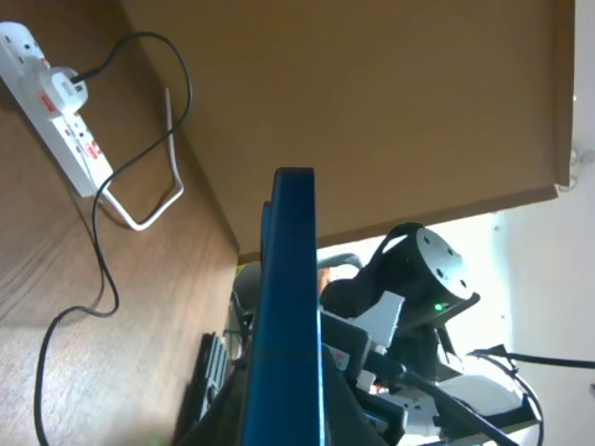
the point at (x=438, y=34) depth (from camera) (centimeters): 75.7
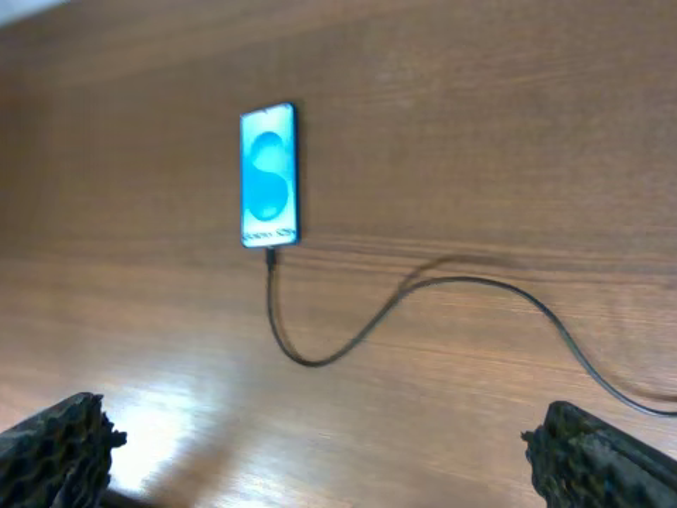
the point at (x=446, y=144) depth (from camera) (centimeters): 44.1
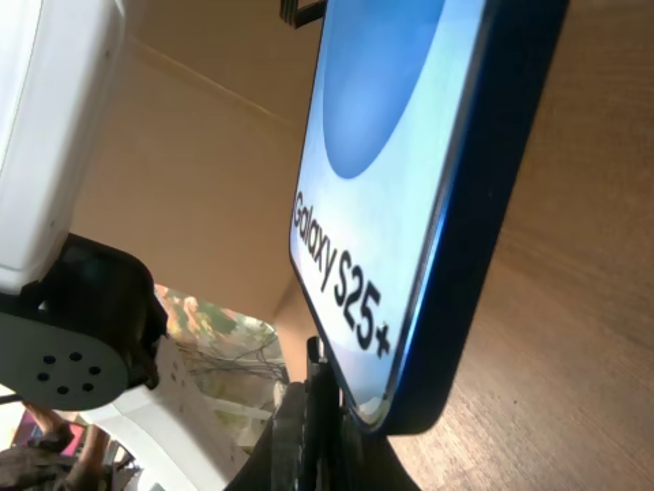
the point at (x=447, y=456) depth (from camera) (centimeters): 41.2
